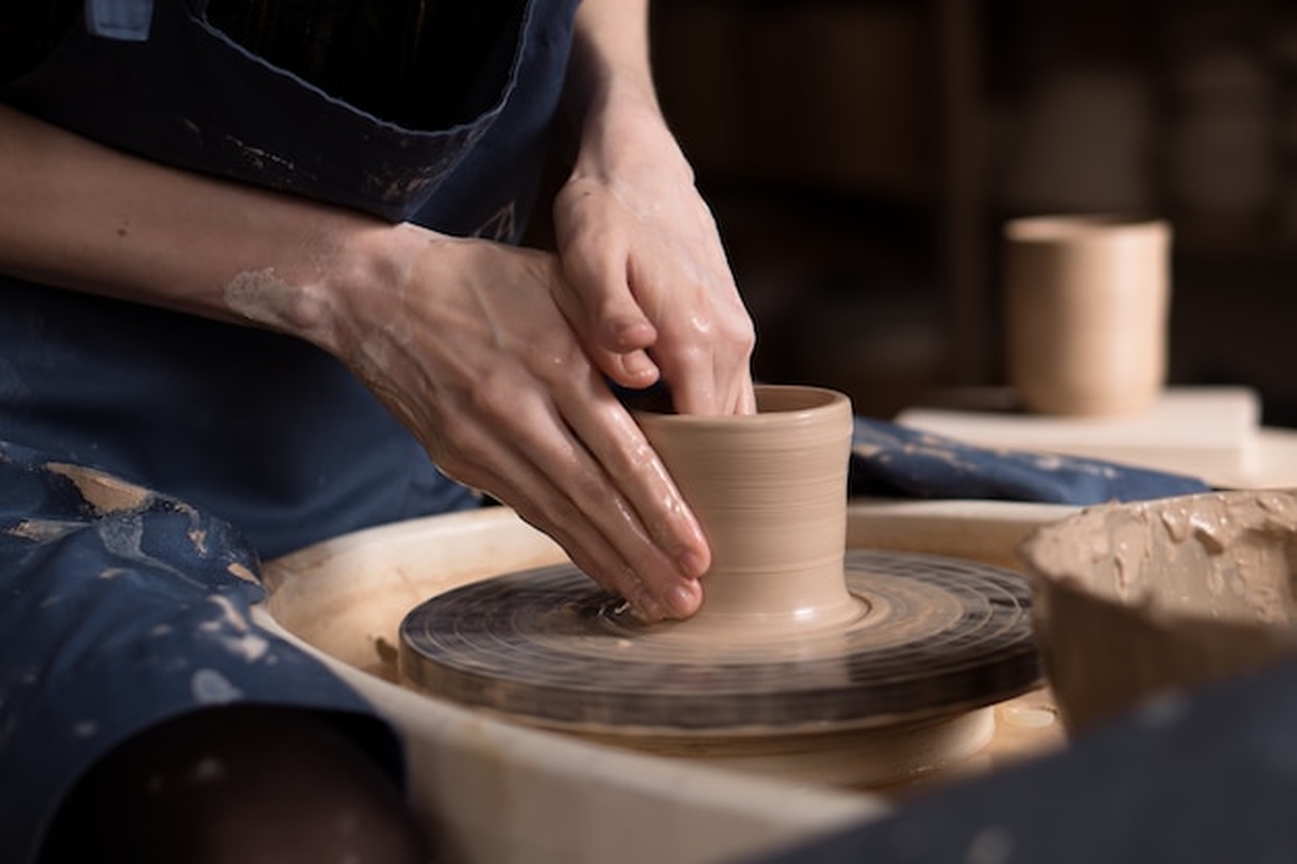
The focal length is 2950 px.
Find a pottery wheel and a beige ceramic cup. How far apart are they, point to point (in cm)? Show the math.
Pottery wheel: pixel (742, 680), depth ~ 107.9 cm
Beige ceramic cup: pixel (767, 508), depth ~ 113.4 cm
Offset across the image ~ 6.3 cm
Depth offset = 113.4 - 107.9 = 5.5 cm
Straight-line distance = sqrt(offset across the image**2 + depth offset**2) = sqrt(6.3**2 + 5.5**2) = 8.4 cm
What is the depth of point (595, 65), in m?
1.358
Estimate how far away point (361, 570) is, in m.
1.309
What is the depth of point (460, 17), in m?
1.265
